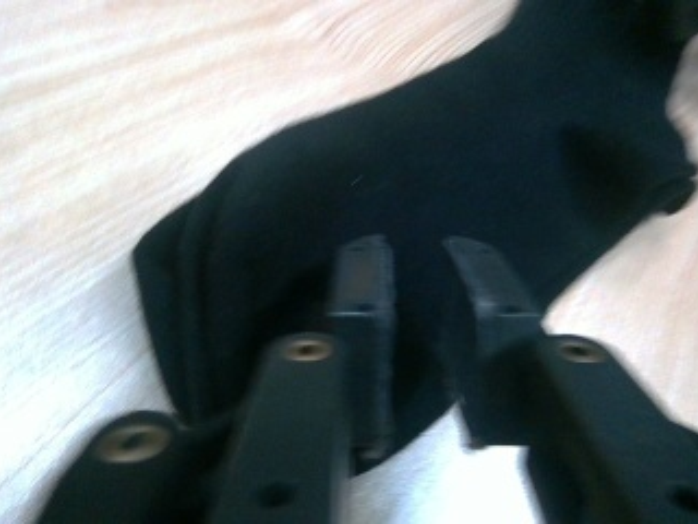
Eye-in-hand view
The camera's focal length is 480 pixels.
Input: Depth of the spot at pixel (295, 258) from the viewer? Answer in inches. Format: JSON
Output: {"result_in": 4.2}
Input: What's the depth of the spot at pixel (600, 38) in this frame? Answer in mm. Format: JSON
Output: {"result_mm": 206}
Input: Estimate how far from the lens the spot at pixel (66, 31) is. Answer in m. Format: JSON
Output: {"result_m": 0.148}
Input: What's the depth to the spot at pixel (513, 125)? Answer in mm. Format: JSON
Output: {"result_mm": 164}
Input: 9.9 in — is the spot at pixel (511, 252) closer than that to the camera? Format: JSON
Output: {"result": true}
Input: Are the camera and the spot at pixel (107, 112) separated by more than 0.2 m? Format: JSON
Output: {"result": false}
